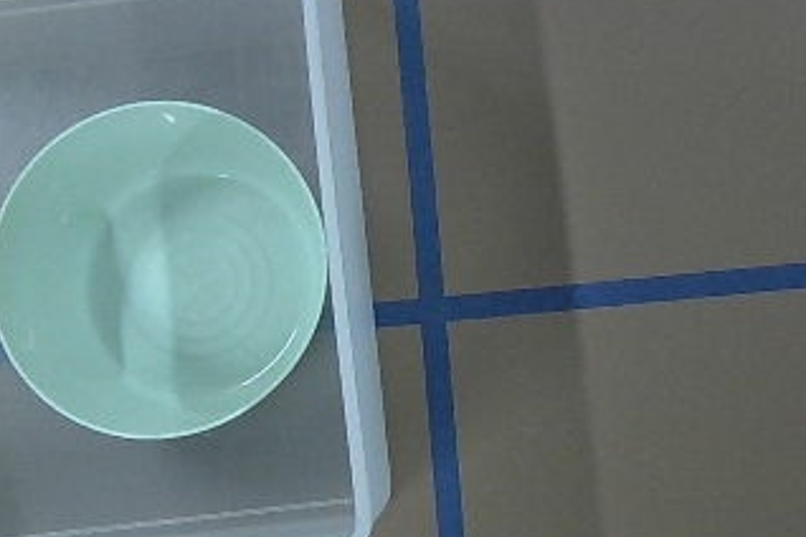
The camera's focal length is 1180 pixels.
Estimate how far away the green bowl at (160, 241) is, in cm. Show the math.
Actual size ~ 12.1 cm
Edges: (158, 102), (158, 436)
Apparent size = 436 - 102 = 334 px
Depth = focal length * actual size / apparent size = 1180 * 12.1 / 334 = 42.7 cm
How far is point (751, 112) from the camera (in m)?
0.46
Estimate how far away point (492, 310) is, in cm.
45.9
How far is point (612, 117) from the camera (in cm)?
46.5
